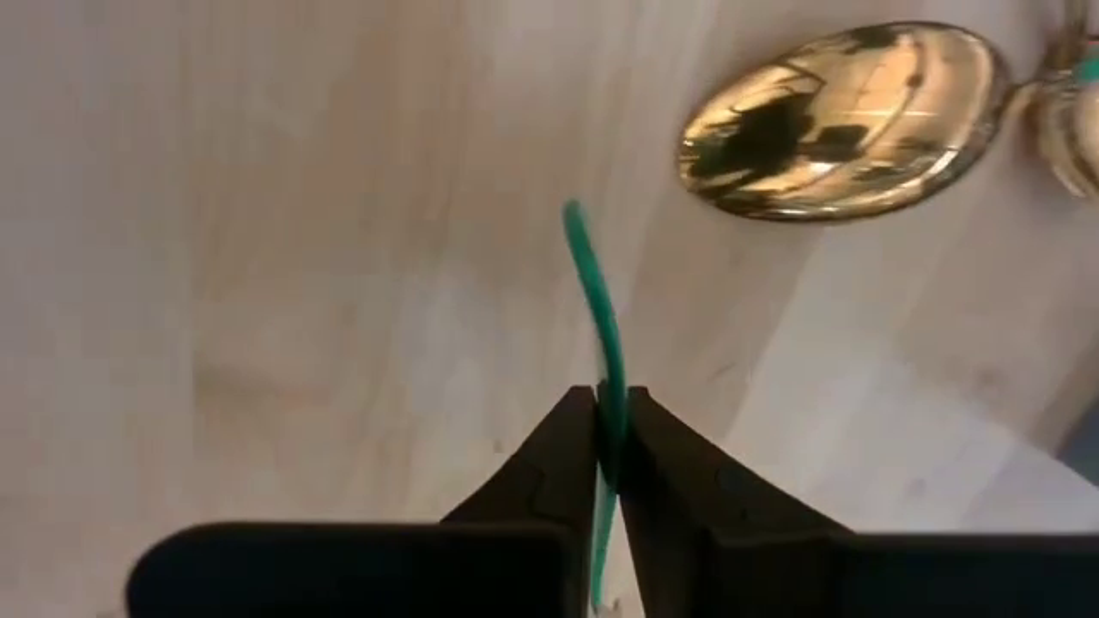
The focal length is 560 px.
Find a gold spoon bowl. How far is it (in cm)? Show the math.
Position in the image: (843, 117)
Opposite edges: (678, 173), (1005, 84)
Size in the image = sqrt((1005 - 678)^2 + (173 - 84)^2) = 339 px
Physical size: about 7.9 cm
Distance from the camera = focal length * physical size / size in the image = 560 * 7.9 / 339 = 13.1 cm
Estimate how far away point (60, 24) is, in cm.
8.6
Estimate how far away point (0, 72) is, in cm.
8.7
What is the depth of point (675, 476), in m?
0.071
